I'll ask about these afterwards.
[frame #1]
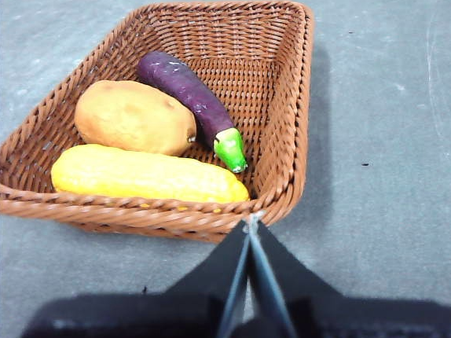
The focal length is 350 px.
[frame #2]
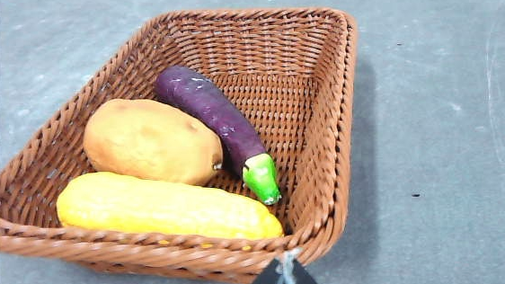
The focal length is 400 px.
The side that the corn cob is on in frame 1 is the left.
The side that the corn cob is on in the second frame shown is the left.
